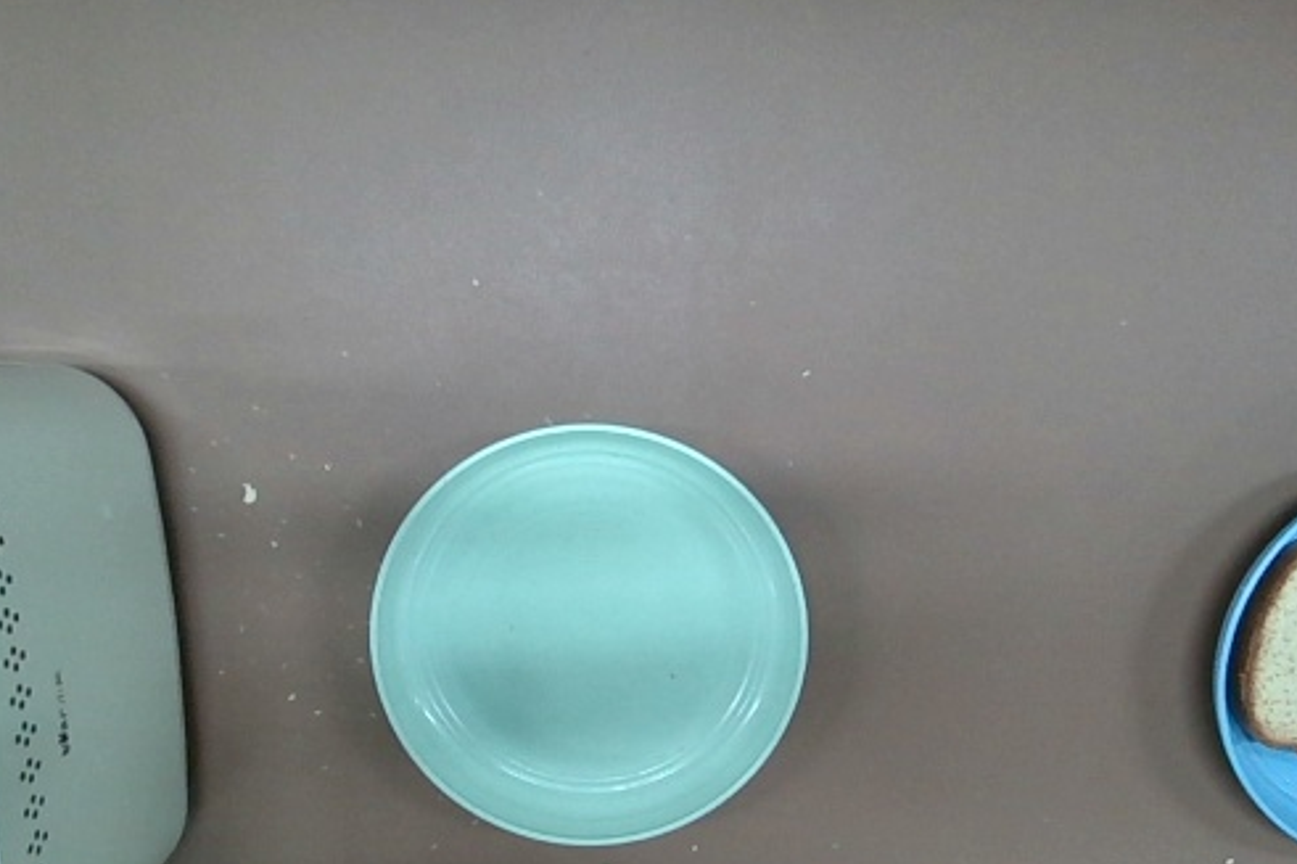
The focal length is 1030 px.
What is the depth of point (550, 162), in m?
0.454
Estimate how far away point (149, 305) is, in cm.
46.4
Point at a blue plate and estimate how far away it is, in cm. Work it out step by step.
Pixel: (593, 611)
Edge pixels: (371, 635), (806, 635)
Span in pixels = 806 - 371 = 435 px
Real span ≈ 19.9 cm
Depth = focal length * real span / span in pixels = 1030 * 19.9 / 435 = 47.1 cm
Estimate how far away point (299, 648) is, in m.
0.492
